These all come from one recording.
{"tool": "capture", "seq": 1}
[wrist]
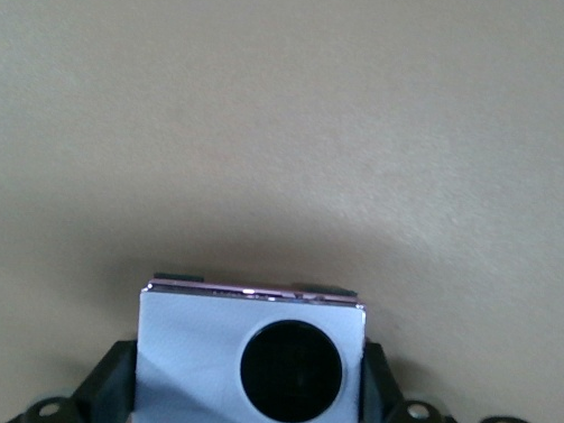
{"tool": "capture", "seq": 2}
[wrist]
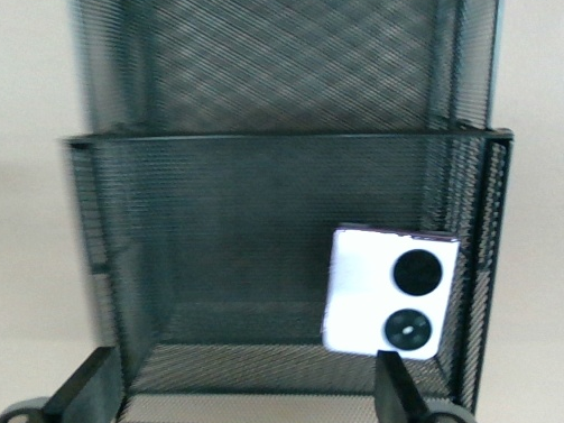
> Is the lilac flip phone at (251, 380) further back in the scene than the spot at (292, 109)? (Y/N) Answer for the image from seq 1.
N
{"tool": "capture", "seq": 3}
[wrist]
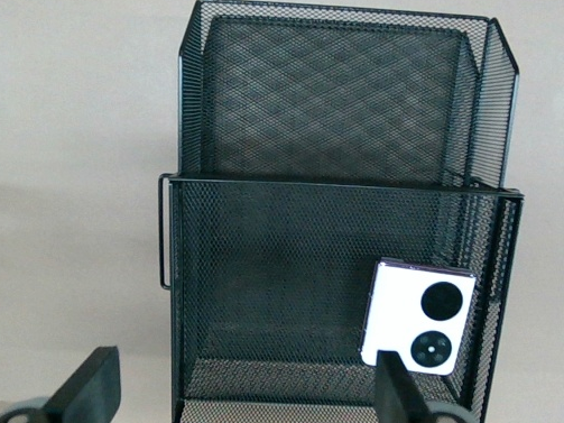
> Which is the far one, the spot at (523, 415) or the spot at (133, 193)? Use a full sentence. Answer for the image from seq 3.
Of the spot at (523, 415) and the spot at (133, 193), the more remote from the camera is the spot at (523, 415).
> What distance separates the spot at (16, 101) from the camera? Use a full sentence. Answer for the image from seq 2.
Measured from the camera, the spot at (16, 101) is 382 mm away.
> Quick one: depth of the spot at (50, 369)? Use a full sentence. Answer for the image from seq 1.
The spot at (50, 369) has a depth from the camera of 165 mm.
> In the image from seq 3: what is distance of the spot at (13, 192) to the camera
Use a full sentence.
The estimated depth of the spot at (13, 192) from the camera is 449 mm.
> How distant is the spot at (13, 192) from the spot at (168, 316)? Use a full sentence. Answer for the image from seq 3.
The spot at (13, 192) lies at a distance from the spot at (168, 316) of about 208 mm.
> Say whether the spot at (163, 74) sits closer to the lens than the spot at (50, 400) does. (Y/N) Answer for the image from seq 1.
N
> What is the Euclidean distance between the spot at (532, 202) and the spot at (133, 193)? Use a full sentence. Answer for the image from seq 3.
Going straight from the spot at (532, 202) to the spot at (133, 193) covers 422 mm.
